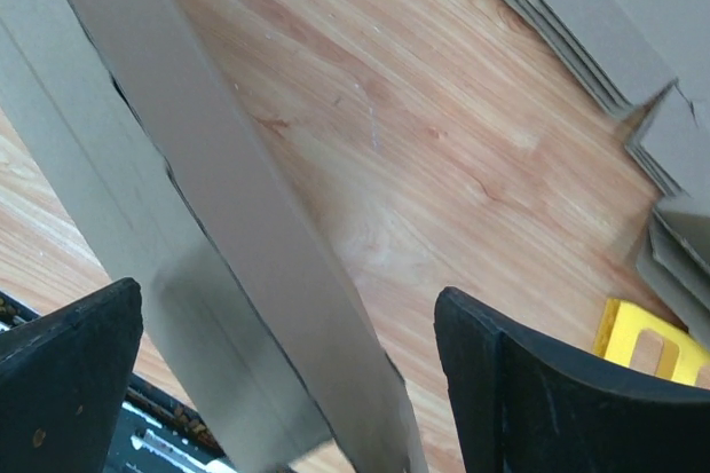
Would it be wrong to say the yellow block @ <630, 321> is in the right half of the picture?
no
If the camera image were mistakenly flipped horizontally, would the yellow block @ <630, 321> appear to the right or left of the gripper?
left
